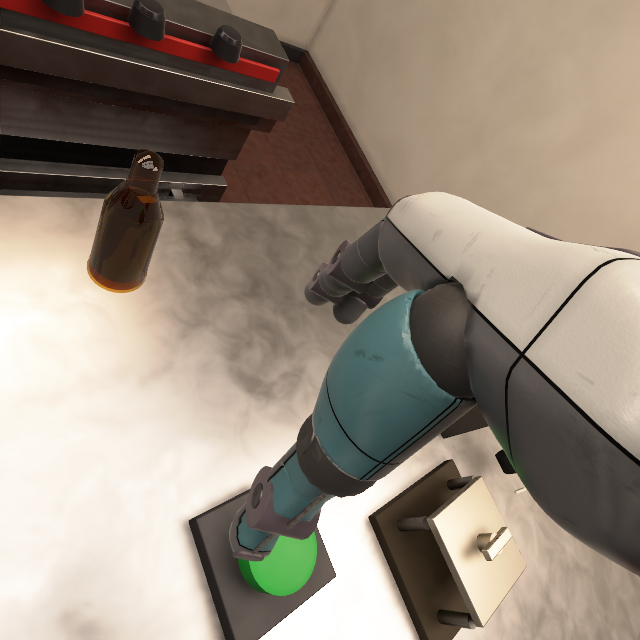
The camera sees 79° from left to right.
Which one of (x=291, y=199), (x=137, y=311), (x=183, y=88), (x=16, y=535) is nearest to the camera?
(x=16, y=535)

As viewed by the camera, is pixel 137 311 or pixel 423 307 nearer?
pixel 423 307

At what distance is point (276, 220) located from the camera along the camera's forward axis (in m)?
0.712

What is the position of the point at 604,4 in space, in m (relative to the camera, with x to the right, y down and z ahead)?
(1.134, -1.258, 1.556)

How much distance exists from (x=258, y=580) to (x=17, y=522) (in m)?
0.226

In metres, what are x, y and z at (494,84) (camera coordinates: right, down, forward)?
(0.854, -1.152, 1.909)

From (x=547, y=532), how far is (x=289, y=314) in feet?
2.089

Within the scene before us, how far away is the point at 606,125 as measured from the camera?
161.3 centimetres

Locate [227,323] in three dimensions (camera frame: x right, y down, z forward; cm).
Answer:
(-13.3, 0.5, 56.1)

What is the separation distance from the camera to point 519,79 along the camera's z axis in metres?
1.824

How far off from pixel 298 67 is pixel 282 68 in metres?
2.484

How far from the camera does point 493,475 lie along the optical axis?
2.372 ft

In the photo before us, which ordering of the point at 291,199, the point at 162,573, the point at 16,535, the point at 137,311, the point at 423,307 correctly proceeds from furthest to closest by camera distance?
the point at 291,199 > the point at 137,311 > the point at 162,573 > the point at 16,535 > the point at 423,307

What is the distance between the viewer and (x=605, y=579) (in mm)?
765

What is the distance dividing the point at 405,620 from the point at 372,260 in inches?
21.29

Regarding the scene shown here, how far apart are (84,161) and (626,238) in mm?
1944

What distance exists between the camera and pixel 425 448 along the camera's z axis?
0.661 meters

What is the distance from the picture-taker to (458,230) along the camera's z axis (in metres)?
0.106

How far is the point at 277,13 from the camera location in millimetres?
2496

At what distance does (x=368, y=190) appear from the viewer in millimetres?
2536

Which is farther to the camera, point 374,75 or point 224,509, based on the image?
point 374,75

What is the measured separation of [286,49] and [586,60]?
1.877 m
